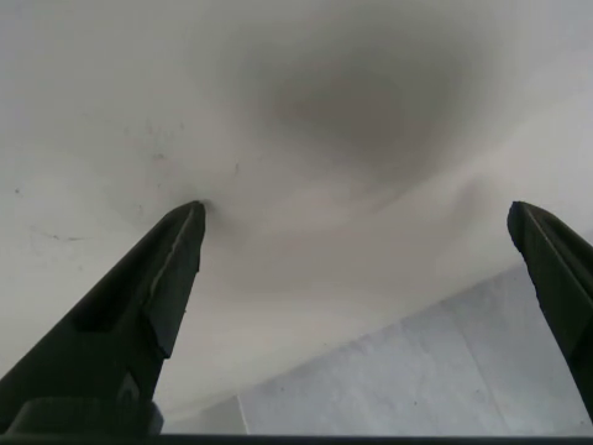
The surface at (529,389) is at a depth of 593 millimeters.
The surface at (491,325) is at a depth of 646 millimeters.
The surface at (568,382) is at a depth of 558 millimeters.
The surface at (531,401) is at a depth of 589 millimeters.
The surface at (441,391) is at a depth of 686 millimeters.
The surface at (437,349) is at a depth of 702 millimeters.
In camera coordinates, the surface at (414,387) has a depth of 721 millimeters.
